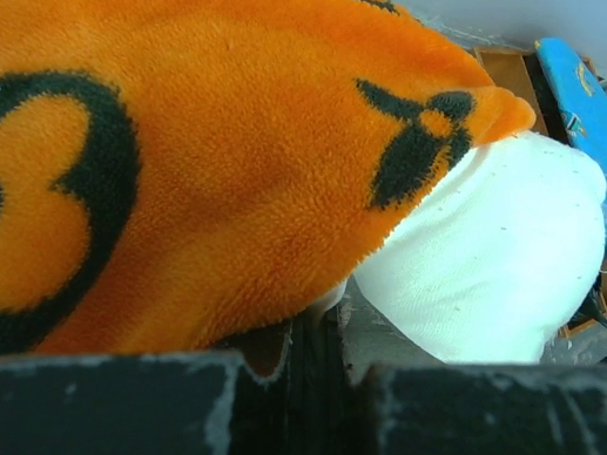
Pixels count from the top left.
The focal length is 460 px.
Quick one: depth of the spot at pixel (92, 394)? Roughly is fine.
approx. 35mm
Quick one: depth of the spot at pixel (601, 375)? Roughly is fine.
approx. 33mm
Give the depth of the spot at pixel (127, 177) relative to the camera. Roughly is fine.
approx. 119mm
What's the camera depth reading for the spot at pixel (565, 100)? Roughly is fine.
approx. 508mm
